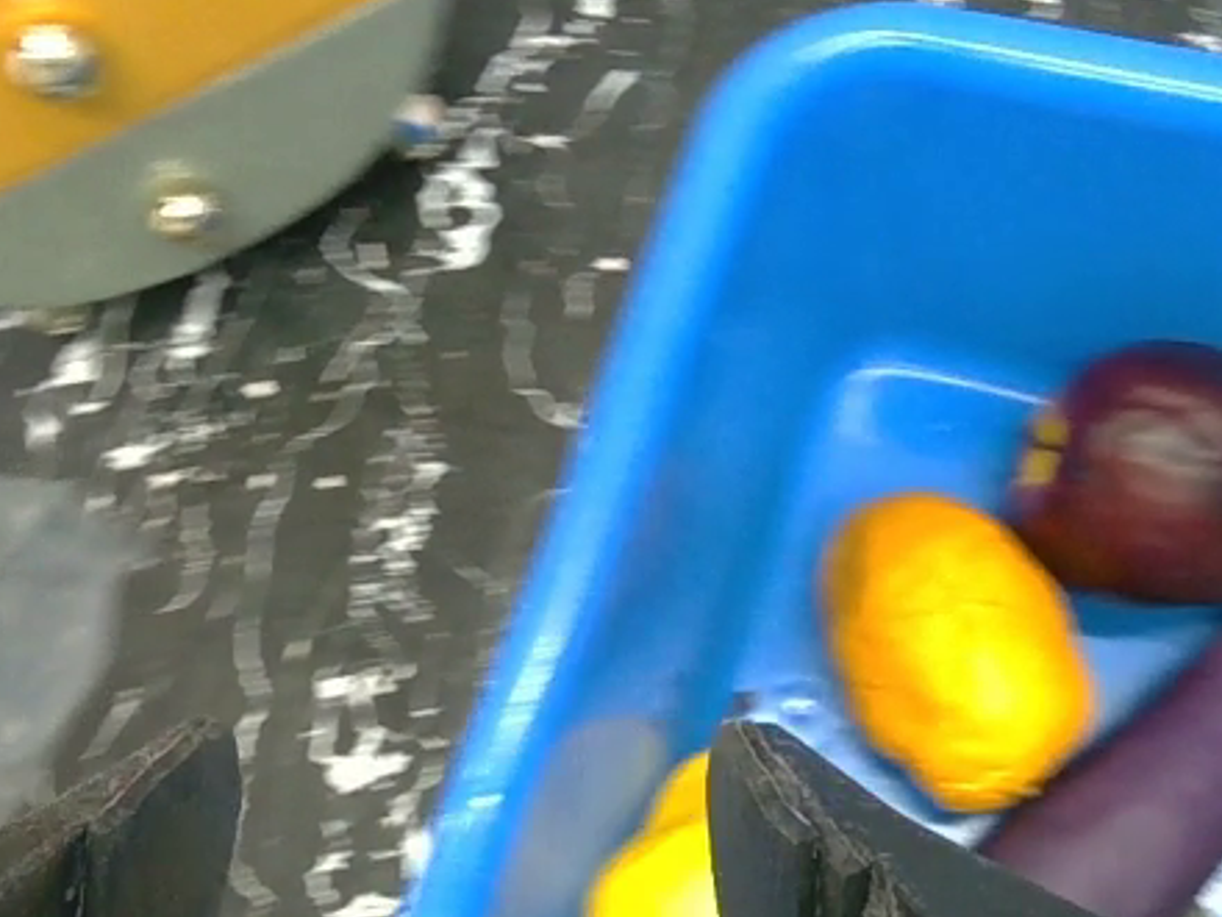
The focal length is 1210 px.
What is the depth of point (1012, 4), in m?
0.413
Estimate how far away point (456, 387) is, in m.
0.426
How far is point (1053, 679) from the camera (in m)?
0.307
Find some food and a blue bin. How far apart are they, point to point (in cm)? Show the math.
Food: at (1184, 496), depth ≈ 29.7 cm
Blue bin: at (987, 195), depth ≈ 31.1 cm
Difference across the image ≈ 9.0 cm
Depth difference = 31.1 - 29.7 = 1.4 cm
Straight-line distance = sqrt(difference across the image^2 + depth difference^2) = sqrt(9.0^2 + 1.4^2) = 9.1 cm
